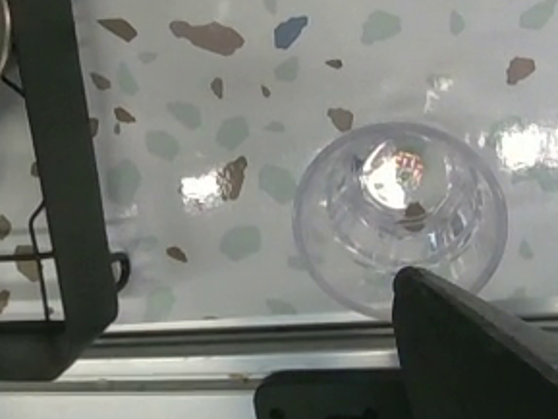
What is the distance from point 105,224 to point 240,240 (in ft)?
0.191

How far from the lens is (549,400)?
0.304 feet

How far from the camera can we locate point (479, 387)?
112 mm

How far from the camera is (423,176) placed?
1.001ft

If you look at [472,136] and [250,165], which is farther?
[250,165]

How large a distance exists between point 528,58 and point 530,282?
87 mm

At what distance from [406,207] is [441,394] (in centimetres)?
18.6

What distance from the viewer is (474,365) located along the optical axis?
0.114 meters

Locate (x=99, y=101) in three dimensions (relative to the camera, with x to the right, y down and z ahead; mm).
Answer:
(-78, -47, 323)

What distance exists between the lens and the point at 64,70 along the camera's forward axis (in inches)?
11.09

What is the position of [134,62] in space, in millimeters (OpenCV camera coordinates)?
(-61, -62, 315)

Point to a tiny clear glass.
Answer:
[402, 217]

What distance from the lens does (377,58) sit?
0.297 meters

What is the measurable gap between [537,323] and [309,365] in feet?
0.307

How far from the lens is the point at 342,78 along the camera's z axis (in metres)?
0.301

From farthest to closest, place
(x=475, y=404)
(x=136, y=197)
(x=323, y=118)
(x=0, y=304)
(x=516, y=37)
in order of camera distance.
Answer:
(x=0, y=304), (x=136, y=197), (x=323, y=118), (x=516, y=37), (x=475, y=404)

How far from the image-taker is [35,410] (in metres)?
0.373

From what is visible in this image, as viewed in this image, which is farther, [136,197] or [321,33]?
[136,197]
